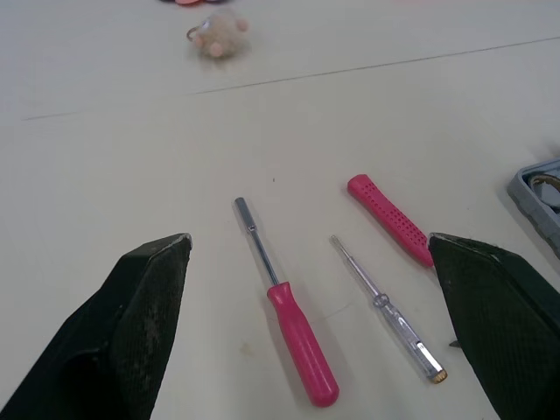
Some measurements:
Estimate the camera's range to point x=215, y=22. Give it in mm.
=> 399 mm
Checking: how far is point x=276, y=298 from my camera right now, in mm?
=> 245 mm
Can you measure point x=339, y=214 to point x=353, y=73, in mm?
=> 213 mm
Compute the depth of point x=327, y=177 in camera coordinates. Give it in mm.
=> 333 mm
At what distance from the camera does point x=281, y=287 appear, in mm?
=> 250 mm
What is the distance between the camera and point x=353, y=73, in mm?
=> 427 mm
